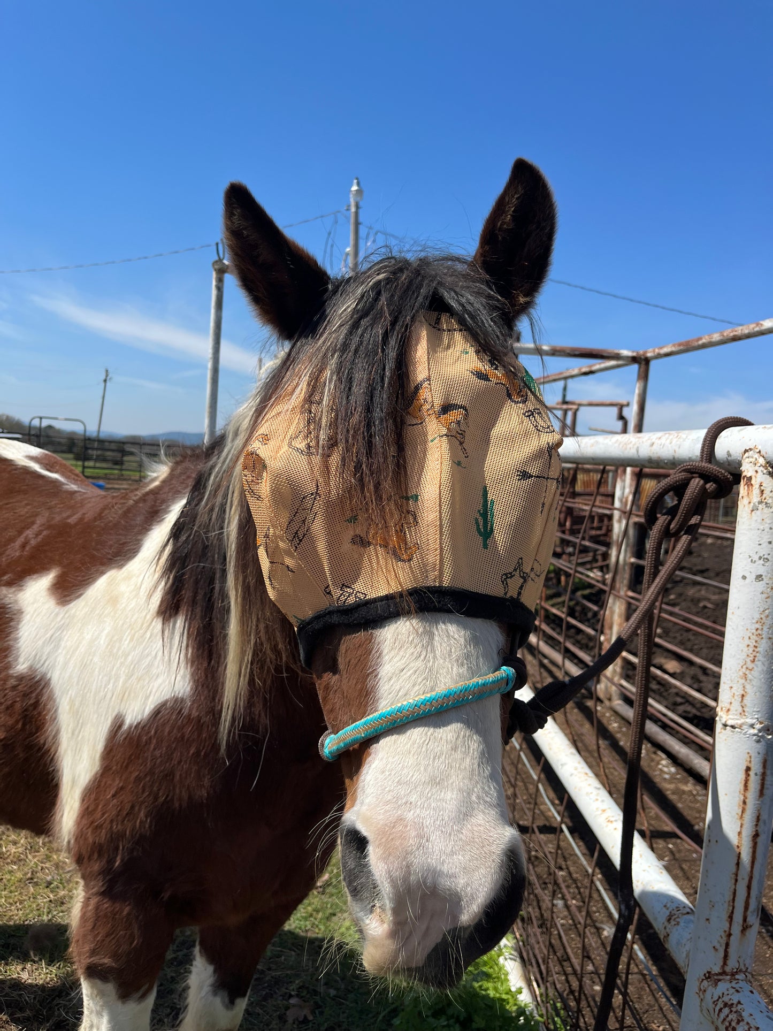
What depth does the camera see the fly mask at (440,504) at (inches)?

The fly mask at (440,504) lies at roughly 24.4 inches from the camera.

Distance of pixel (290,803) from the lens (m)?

Pixel (290,803) appears at a camera distance of 0.901 metres.

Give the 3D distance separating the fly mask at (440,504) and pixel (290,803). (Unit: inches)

From the fly mask at (440,504) to pixel (290,803) it is 19.2 inches.

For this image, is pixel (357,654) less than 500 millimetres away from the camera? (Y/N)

N.

